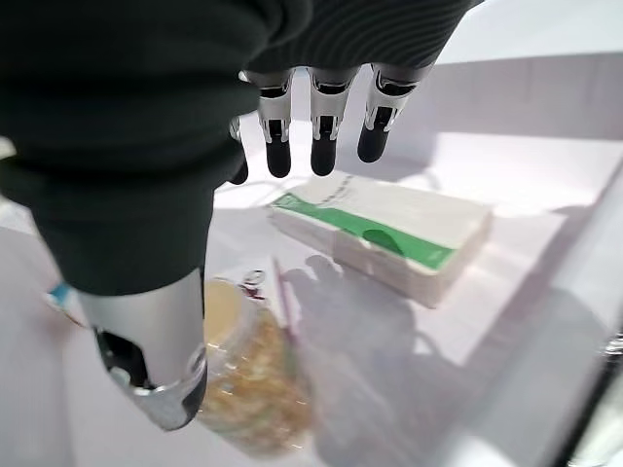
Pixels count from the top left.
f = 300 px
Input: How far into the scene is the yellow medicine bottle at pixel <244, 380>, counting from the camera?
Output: Approximately 0.138 m
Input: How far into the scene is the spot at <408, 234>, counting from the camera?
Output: Approximately 0.232 m
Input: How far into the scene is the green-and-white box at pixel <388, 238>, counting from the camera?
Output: Approximately 0.234 m
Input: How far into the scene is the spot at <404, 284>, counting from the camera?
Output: Approximately 0.219 m
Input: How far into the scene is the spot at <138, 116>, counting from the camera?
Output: Approximately 0.044 m
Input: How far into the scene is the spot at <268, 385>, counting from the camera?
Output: Approximately 0.147 m
